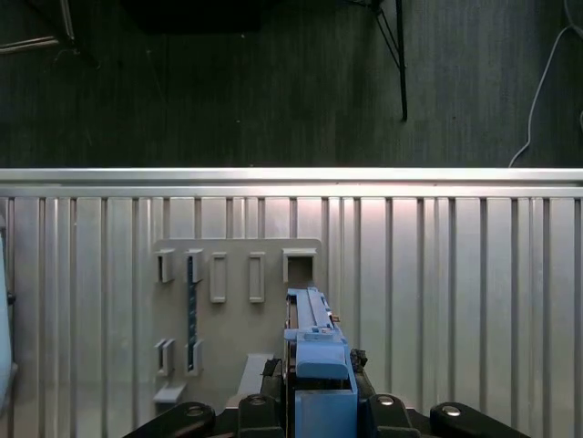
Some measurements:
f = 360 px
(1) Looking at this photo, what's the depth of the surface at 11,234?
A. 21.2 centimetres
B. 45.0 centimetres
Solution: B. 45.0 centimetres
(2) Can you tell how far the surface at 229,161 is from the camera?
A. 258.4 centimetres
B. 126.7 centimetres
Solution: B. 126.7 centimetres
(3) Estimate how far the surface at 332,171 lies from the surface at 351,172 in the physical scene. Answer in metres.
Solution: 0.023 metres.
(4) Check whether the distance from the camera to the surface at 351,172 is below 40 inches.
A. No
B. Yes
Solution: B. Yes
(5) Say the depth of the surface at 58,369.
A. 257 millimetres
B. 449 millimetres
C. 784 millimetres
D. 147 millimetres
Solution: B. 449 millimetres
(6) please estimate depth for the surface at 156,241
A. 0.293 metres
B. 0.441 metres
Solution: B. 0.441 metres
